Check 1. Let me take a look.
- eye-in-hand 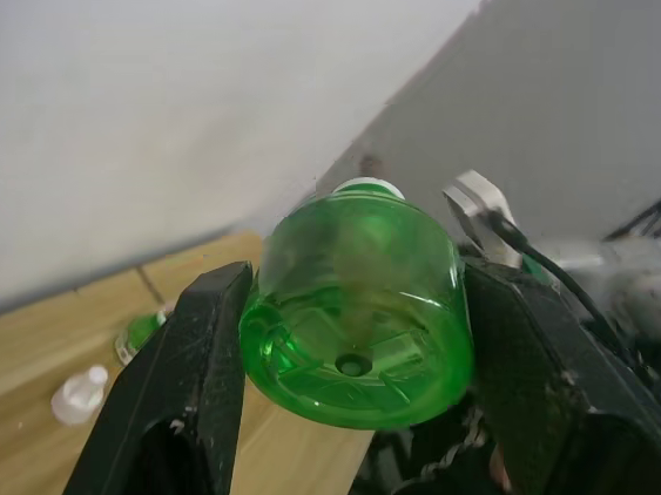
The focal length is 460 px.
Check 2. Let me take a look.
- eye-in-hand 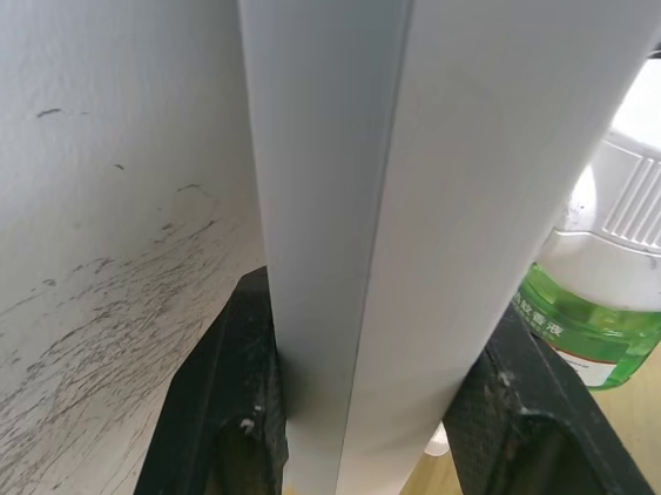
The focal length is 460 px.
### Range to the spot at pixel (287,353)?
approx. 7 cm

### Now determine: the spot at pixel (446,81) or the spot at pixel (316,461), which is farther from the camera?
the spot at pixel (316,461)

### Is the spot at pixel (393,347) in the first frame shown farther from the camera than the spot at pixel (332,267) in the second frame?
yes

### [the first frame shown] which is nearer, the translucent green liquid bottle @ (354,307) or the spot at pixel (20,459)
the translucent green liquid bottle @ (354,307)

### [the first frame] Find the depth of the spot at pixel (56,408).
approx. 30 cm

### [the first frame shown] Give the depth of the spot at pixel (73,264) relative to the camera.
approx. 36 cm

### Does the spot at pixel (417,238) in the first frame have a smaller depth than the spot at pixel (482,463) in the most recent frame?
no

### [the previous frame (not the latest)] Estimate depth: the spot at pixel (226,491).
approx. 7 cm

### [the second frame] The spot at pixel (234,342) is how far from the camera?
approx. 6 cm

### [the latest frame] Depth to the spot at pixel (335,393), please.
approx. 7 cm

